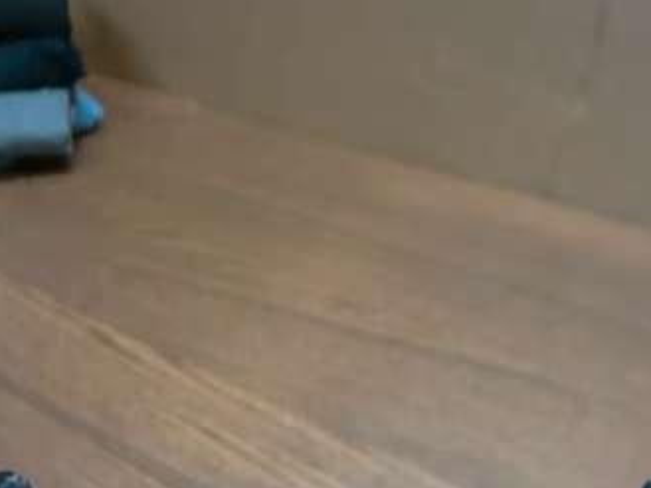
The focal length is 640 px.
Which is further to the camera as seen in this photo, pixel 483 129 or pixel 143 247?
pixel 483 129

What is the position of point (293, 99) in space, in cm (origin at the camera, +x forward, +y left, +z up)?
(75.0, 3.6, 16.6)

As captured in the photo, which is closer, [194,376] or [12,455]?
[12,455]

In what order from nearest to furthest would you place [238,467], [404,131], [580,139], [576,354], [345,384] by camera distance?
[238,467] < [345,384] < [576,354] < [580,139] < [404,131]

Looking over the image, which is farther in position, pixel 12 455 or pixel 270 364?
pixel 270 364

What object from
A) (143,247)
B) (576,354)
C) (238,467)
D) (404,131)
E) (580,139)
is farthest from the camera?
(404,131)

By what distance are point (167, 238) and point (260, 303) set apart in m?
0.12

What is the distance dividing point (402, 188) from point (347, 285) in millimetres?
180

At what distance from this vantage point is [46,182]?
0.64 meters

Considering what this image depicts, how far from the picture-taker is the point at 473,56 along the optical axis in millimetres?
625

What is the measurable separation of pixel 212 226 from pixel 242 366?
0.604 ft

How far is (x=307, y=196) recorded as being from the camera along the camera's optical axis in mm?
645

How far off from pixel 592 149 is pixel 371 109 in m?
0.23

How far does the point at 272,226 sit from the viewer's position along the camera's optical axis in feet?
1.96

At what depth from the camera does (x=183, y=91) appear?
32.63 inches

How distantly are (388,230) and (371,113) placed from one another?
17.2 centimetres

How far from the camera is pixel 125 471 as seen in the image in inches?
14.62

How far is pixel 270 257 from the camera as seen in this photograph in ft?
1.82

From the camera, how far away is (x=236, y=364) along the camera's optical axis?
0.45 m

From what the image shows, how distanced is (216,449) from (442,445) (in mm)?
140

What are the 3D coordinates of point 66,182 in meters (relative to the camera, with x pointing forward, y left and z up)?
(0.646, 0.259, 0.061)

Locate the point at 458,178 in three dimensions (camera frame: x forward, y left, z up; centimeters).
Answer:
(69.1, -14.2, 7.0)

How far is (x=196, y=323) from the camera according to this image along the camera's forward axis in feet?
1.58
